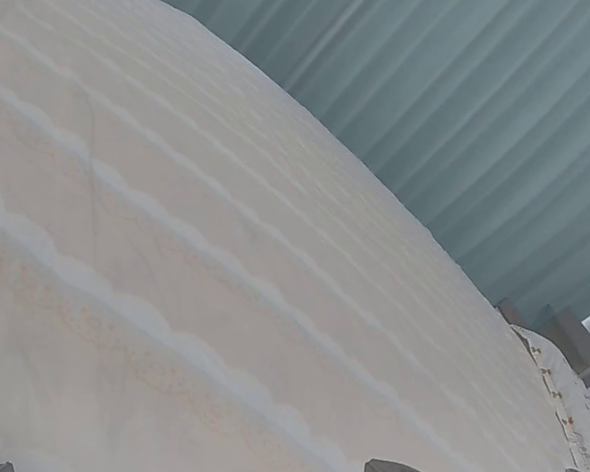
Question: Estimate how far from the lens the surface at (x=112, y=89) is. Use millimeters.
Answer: 273 mm.

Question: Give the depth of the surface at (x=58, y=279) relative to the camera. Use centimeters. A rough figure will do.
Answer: 12 cm.

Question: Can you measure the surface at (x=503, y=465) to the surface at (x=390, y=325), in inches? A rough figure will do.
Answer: 9 in.

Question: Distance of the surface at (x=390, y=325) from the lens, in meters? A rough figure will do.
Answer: 0.35 m.

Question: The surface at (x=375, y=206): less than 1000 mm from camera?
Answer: Yes.

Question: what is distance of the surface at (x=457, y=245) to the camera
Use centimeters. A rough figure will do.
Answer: 156 cm.

